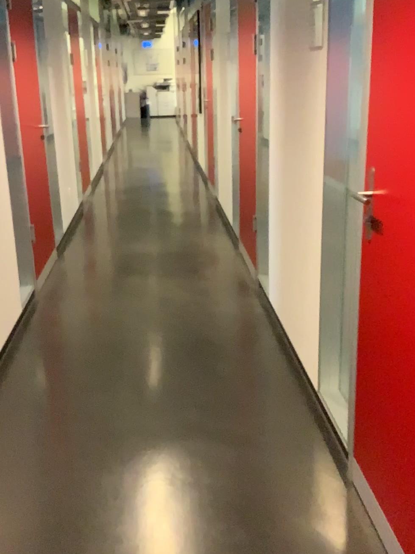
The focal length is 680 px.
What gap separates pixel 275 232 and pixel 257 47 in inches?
55.3

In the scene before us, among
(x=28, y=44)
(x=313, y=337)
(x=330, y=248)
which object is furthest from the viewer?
(x=28, y=44)

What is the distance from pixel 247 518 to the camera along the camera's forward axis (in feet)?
7.43

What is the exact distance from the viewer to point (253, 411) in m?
2.98

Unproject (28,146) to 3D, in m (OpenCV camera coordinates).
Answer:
(-1.17, -0.85, 4.40)

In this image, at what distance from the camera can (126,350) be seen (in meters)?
3.63

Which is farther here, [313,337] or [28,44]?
[28,44]

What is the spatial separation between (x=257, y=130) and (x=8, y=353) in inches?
80.7

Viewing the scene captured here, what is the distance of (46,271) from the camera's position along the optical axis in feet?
16.3

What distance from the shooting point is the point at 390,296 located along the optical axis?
198 centimetres

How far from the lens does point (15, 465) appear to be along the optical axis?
258 cm

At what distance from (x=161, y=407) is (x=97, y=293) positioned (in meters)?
1.68

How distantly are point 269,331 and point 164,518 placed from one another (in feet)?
5.80

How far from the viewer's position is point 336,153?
8.49 feet

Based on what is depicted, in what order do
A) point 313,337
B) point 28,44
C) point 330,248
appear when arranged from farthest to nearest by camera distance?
point 28,44, point 313,337, point 330,248

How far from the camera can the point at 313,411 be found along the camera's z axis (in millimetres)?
2968

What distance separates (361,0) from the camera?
210 cm

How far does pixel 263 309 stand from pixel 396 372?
235 centimetres

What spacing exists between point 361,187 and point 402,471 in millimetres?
873

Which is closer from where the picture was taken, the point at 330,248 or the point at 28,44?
the point at 330,248

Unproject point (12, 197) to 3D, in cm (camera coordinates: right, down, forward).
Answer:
(-116, -47, 401)

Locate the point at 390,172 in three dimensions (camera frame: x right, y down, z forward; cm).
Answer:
(51, -29, 190)
